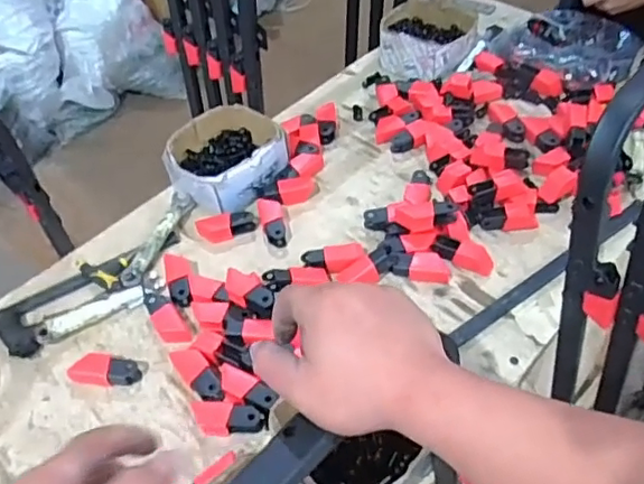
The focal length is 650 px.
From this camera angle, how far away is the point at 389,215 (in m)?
0.984

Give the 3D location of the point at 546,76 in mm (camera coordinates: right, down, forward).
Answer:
(437, -322, 1253)

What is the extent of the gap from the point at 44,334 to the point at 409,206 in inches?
21.36

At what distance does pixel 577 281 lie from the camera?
29.80 inches

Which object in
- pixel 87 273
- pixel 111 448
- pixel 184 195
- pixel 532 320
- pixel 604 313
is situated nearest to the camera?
pixel 111 448

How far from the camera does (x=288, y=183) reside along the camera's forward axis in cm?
106.7

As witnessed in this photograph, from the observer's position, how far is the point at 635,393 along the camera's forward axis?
1659 mm

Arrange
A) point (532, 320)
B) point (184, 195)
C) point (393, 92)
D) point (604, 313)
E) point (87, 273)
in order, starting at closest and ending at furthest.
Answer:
1. point (604, 313)
2. point (532, 320)
3. point (87, 273)
4. point (184, 195)
5. point (393, 92)

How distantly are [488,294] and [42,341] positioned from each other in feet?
2.036

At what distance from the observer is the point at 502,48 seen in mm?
1311

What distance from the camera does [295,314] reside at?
43.6 centimetres

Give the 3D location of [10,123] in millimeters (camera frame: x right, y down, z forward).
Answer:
(-1177, -447, 2482)

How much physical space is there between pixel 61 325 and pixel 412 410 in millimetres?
658

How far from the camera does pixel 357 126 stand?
3.914ft

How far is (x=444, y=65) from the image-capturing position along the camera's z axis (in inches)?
49.48

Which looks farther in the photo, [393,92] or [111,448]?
[393,92]

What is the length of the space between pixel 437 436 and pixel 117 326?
640mm

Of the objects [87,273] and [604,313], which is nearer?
[604,313]

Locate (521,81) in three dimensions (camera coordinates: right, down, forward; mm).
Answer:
(396, -319, 1277)

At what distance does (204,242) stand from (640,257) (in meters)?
0.616

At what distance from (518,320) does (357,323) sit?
52.8 cm

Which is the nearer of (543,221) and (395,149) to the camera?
(543,221)

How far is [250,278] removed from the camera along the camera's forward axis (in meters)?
0.886
